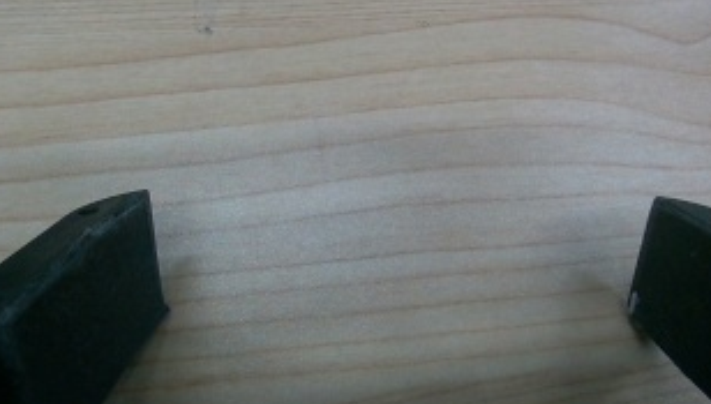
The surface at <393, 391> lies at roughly 9 cm from the camera.
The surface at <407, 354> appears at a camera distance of 10 cm.
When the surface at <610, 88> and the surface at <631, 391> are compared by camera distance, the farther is the surface at <610, 88>.
